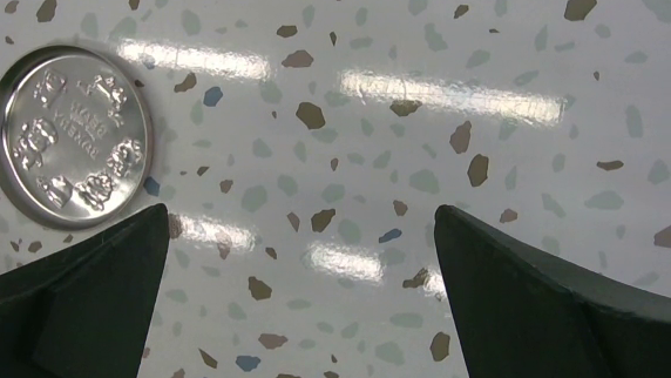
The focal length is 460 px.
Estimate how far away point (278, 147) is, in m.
0.316
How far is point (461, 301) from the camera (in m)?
0.124
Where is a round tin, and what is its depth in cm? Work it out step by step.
Pixel: (67, 130)
Endpoints: (4, 75), (130, 200)
Apparent span = √((130 - 4)² + (200 - 75)²) = 177 px
Physical span ≈ 13.5 cm
Distance = focal length · physical span / apparent span = 460 · 13.5 / 177 = 35.1 cm
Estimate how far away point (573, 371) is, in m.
0.073
